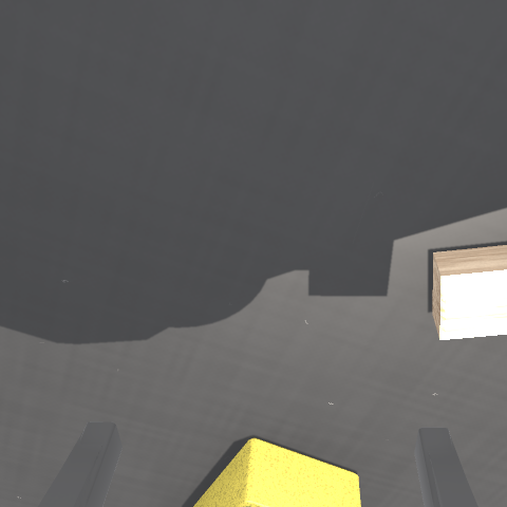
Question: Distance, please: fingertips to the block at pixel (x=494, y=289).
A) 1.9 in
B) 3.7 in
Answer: B

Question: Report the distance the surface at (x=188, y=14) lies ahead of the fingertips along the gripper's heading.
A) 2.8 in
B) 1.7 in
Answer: A

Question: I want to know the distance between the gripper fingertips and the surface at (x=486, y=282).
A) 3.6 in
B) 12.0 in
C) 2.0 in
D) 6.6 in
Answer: A

